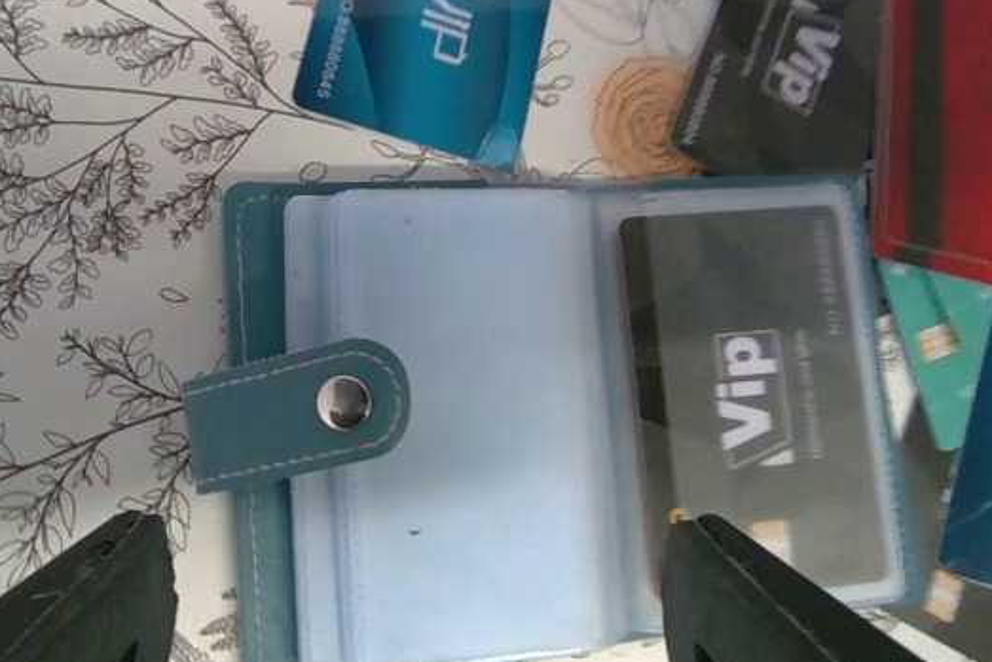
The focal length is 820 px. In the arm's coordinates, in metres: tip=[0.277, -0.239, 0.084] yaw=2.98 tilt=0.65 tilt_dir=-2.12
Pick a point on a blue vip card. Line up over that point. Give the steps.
Blue vip card: at (418, 71)
Where the gripper would land: (331, 494)
Error right in the image ≈ 0.022 m
Error up in the image ≈ 0.092 m
Image right, in the arm's axes = (cos(yaw), sin(yaw)) = (cos(2.98), sin(2.98)) = (-0.987, 0.161)
Image up, in the arm's axes = (-sin(yaw), cos(yaw)) = (-0.161, -0.987)
Move = error right × image right + error up × image up = 0.022 × (-0.987, 0.161) + 0.092 × (-0.161, -0.987) = (-0.037, -0.087) m
New position = tip + move = (0.277, -0.239) + (-0.037, -0.087) = (0.240, -0.326) m
Distance to move = √((-0.037)² + (-0.087)²) = 0.095 m
Lined up before moving (within 0.02 m)? 0.095 ≥ 0.02, so no
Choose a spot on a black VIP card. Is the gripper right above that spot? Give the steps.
Black VIP card: at (780, 99)
Where the gripper would land: (331, 494)
Error right in the image ≈ 0.118 m
Error up in the image ≈ 0.092 m
Image right, in the arm's axes = (cos(yaw), sin(yaw)) = (cos(2.98), sin(2.98)) = (-0.987, 0.161)
Image up, in the arm's axes = (-sin(yaw), cos(yaw)) = (-0.161, -0.987)
Move = error right × image right + error up × image up = 0.118 × (-0.987, 0.161) + 0.092 × (-0.161, -0.987) = (-0.131, -0.072) m
New position = tip + move = (0.277, -0.239) + (-0.131, -0.072) = (0.146, -0.311) m
Distance to move = √((-0.131)² + (-0.072)²) = 0.149 m
Lined up (within 0.02 m)? 0.149 ≥ 0.02, so no
